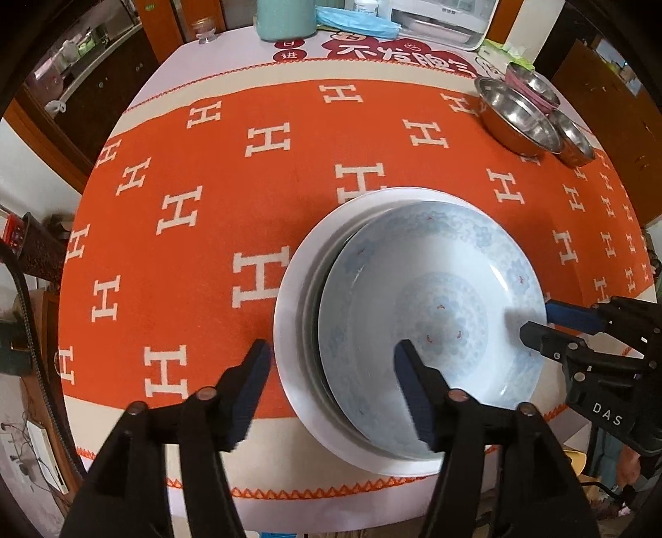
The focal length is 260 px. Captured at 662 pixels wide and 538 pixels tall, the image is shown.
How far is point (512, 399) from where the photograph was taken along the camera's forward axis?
0.492 ft

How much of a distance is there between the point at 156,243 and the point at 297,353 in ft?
0.547

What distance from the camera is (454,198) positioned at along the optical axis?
195 millimetres

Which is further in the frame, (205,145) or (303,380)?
(205,145)

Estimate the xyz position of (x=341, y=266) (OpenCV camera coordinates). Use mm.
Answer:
(7, -9, 157)

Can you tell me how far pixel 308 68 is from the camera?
274 millimetres

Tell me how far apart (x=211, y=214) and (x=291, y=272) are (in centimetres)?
10.0

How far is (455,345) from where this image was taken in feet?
0.543

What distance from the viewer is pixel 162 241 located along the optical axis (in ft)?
0.644

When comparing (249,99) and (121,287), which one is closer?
(121,287)

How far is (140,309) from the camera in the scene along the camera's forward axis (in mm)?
179

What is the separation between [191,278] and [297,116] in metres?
0.202

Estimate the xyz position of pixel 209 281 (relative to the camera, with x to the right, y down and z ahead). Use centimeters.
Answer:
(-9.6, 0.1, 18.8)

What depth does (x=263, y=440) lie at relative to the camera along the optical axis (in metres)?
0.157

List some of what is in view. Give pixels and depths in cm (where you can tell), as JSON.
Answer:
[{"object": "pale blue patterned plate", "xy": [437, 313], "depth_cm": 17.1}, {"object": "orange H-pattern cloth", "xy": [207, 174], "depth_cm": 21.6}, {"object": "teal canister", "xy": [286, 19]}, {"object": "blue cloth", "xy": [355, 20]}, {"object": "white appliance", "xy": [443, 20]}]

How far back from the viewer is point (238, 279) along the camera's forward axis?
0.189 meters

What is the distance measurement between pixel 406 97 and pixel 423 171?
0.448 ft

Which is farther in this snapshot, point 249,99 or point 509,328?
point 249,99
